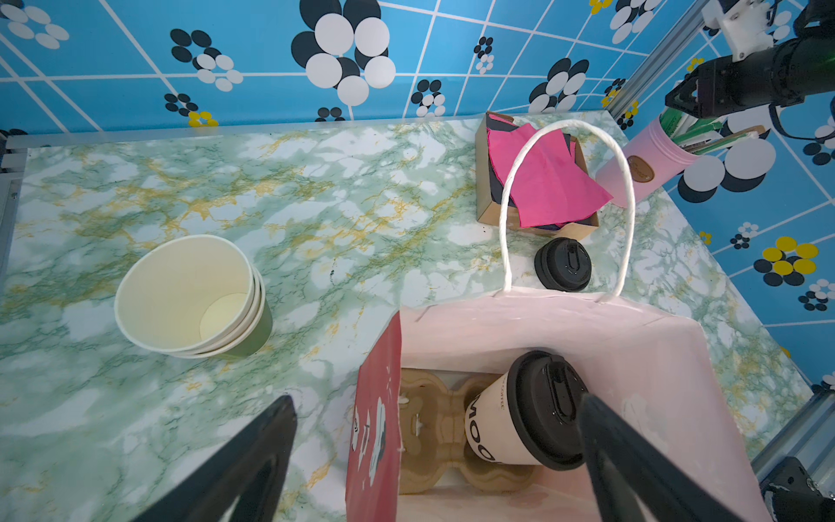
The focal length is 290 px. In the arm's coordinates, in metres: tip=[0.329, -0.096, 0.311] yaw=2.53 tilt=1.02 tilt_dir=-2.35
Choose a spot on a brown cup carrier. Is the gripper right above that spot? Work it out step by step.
Brown cup carrier: pixel (436, 448)
Where the gripper would land: (366, 421)
Offset right in the picture ≈ 0.075 m
Offset up in the picture ≈ -0.024 m
Picture right, in the arm's axes = (cos(yaw), sin(yaw)) = (cos(2.53), sin(2.53)) = (-0.819, 0.574)
Picture up, in the arm's axes = (-sin(yaw), cos(yaw)) = (-0.574, -0.819)
Move = offset right * picture right + offset up * picture up = 0.075 * (-0.819, 0.574) + (-0.024) * (-0.574, -0.819) = (-0.048, 0.063) m
Target = tip + move = (0.329, -0.096) + (-0.048, 0.063) = (0.281, -0.033) m
Distance to move = sqrt((-0.048)^2 + 0.063^2) = 0.079 m
Lined up (within 0.02 m)? 0.079 >= 0.02, so no
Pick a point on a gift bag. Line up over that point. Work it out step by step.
Gift bag: pixel (636, 350)
Where the gripper would land: (366, 421)
Offset right in the picture ≈ 0.190 m
Offset up in the picture ≈ 0.043 m
Picture right, in the arm's axes = (cos(yaw), sin(yaw)) = (cos(2.53), sin(2.53)) = (-0.819, 0.574)
Picture up, in the arm's axes = (-sin(yaw), cos(yaw)) = (-0.574, -0.819)
Move = offset right * picture right + offset up * picture up = 0.190 * (-0.819, 0.574) + 0.043 * (-0.574, -0.819) = (-0.180, 0.074) m
Target = tip + move = (0.329, -0.096) + (-0.180, 0.074) = (0.149, -0.022) m
Distance to move = sqrt((-0.180)^2 + 0.074^2) = 0.195 m
Lined up before moving (within 0.02 m)? 0.195 >= 0.02, so no
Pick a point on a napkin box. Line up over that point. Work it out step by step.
Napkin box: pixel (488, 205)
Where the gripper would land: (366, 421)
Offset right in the picture ≈ 0.160 m
Offset up in the picture ≈ 0.283 m
Picture right, in the arm's axes = (cos(yaw), sin(yaw)) = (cos(2.53), sin(2.53)) = (-0.819, 0.574)
Picture up, in the arm's axes = (-sin(yaw), cos(yaw)) = (-0.574, -0.819)
Move = offset right * picture right + offset up * picture up = 0.160 * (-0.819, 0.574) + 0.283 * (-0.574, -0.819) = (-0.293, -0.140) m
Target = tip + move = (0.329, -0.096) + (-0.293, -0.140) = (0.036, -0.236) m
Distance to move = sqrt((-0.293)^2 + (-0.140)^2) = 0.325 m
Lined up before moving (within 0.02 m)? 0.325 >= 0.02, so no
